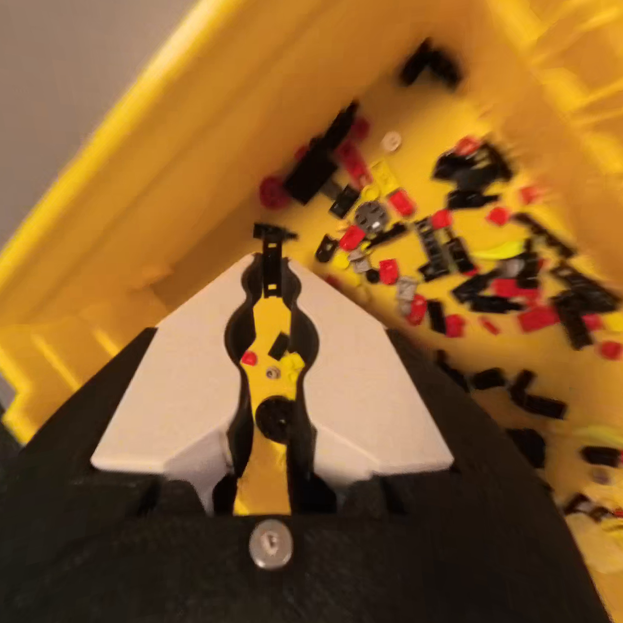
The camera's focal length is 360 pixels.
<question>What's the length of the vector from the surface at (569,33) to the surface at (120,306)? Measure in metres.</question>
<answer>Roughly 0.199 m</answer>
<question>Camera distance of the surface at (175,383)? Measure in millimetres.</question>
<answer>Roughly 78 mm</answer>
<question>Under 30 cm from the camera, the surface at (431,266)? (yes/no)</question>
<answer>Yes</answer>
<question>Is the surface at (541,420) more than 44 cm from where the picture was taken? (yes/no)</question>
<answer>No</answer>
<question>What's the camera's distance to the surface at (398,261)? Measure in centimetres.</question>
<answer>Roughly 18.2 cm</answer>
